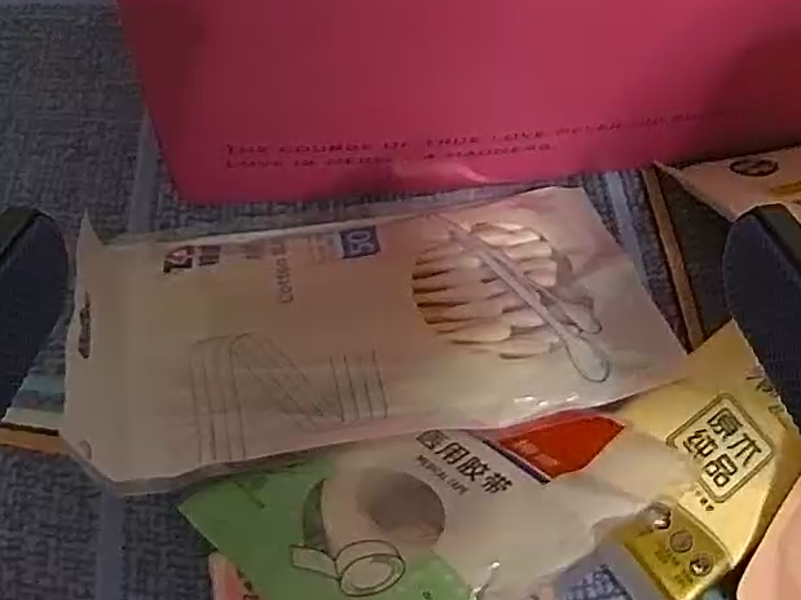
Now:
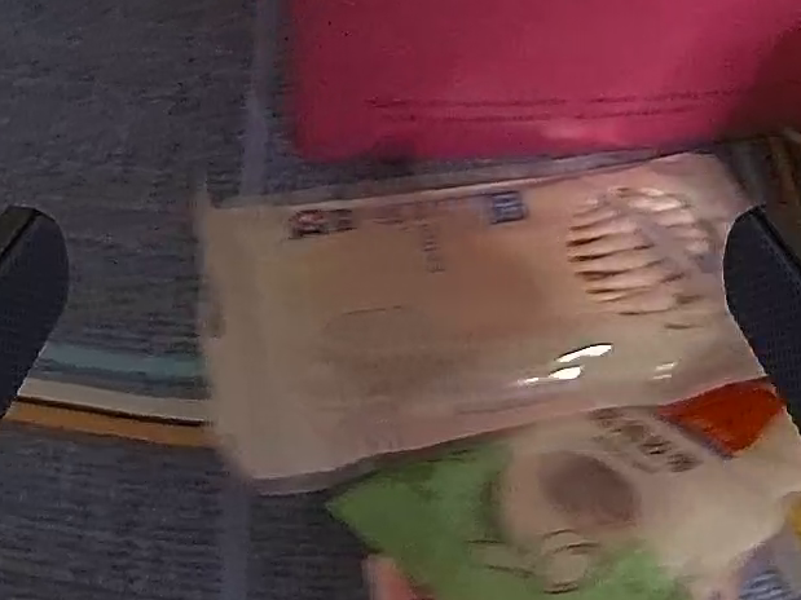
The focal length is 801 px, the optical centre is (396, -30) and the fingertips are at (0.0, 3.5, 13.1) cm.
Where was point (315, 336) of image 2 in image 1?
[174, 360]
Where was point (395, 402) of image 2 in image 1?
[242, 420]
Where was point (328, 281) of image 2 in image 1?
[189, 311]
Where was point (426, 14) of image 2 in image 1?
[261, 72]
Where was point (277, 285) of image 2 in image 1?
[144, 314]
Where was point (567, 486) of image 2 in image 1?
[385, 500]
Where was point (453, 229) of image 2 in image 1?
[307, 263]
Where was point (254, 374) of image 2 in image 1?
[115, 392]
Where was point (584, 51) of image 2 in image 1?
[437, 97]
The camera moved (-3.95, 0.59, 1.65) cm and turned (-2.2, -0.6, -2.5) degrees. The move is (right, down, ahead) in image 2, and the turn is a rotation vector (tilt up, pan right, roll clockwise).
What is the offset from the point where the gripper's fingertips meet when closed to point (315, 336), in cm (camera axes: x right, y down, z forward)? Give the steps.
In image 1: (174, 360)
Lens distortion: too large to triangulate
Depth ≈ 16.7 cm
Right of the camera ≈ -1.8 cm
Down from the camera ≈ 8.3 cm
From the fingertips = (right, down, depth) − fingertips = (-1.8, 8.3, 16.7) − (0.0, 3.5, 13.1) = (-1.8, 4.8, 3.6) cm
Between the fingers? no
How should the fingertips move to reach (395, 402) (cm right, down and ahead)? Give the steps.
In image 1: (242, 420)
Lens distortion: too large to triangulate
Depth ≈ 15.2 cm
Right of the camera ≈ 0.0 cm
Down from the camera ≈ 9.2 cm
From the fingertips = (right, down, depth) − fingertips = (0.0, 9.2, 15.2) − (0.0, 3.5, 13.1) = (0.0, 5.7, 2.1) cm
Between the fingers? no
